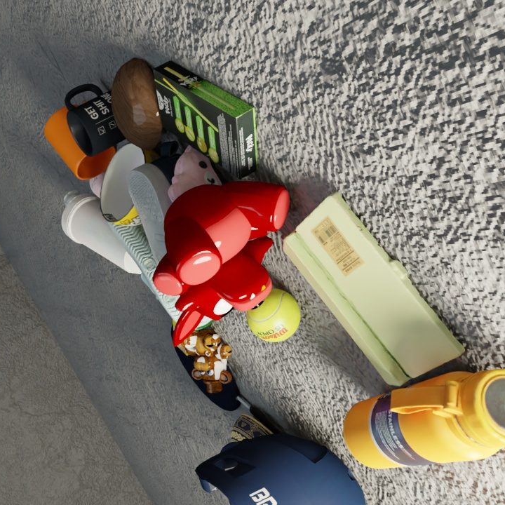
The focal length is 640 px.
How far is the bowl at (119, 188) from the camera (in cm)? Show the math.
Opposite edges: (137, 146), (112, 223)
True span across the view ≈ 11.5 cm
Span in the image = √((137 − 112)² + (223 − 146)²) = 81 px
Distance = focal length × true span ÷ span in the image = 640 × 11.5 ÷ 81 = 90.9 cm
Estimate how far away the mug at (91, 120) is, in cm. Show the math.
Opposite edges: (80, 85), (102, 151)
True span across the view ≈ 10.0 cm
Span in the image = √((102 − 80)² + (151 − 85)²) = 70 px
Distance = focal length × true span ÷ span in the image = 640 × 10.0 ÷ 70 = 91.4 cm
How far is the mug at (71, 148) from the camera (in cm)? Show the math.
Opposite edges: (46, 121), (105, 170)
True span across the view ≈ 12.3 cm
Span in the image = √((105 − 46)² + (170 − 121)²) = 77 px
Distance = focal length × true span ÷ span in the image = 640 × 12.3 ÷ 77 = 102.2 cm
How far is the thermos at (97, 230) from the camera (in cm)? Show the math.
Opposite edges: (66, 193), (139, 274)
True span across the view ≈ 19.8 cm
Span in the image = √((139 − 66)² + (274 − 193)²) = 109 px
Distance = focal length × true span ÷ span in the image = 640 × 19.8 ÷ 109 = 116.3 cm
